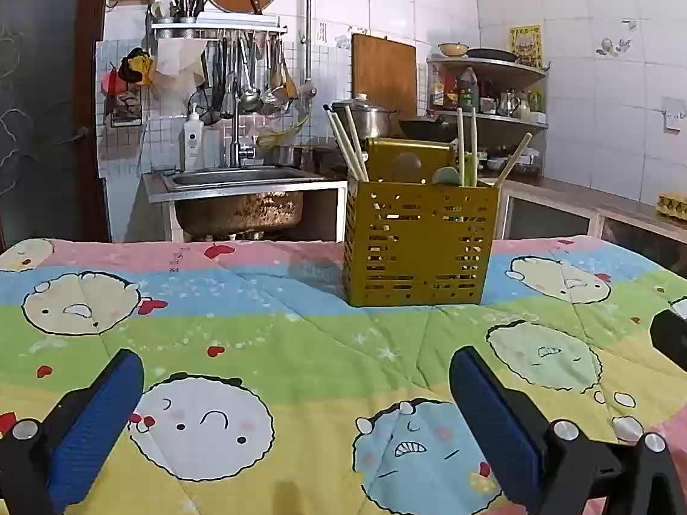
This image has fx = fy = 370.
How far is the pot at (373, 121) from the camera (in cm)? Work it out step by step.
True span ≈ 25.1 cm
Edge pixels: (335, 101), (390, 132)
Span in the image = sqrt((390 - 335)^2 + (132 - 101)^2) = 63 px
Depth = focal length * true span / span in the image = 370 * 25.1 / 63 = 147.4 cm
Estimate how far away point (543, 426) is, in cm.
6.3
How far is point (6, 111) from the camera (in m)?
1.148
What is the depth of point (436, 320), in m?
0.334
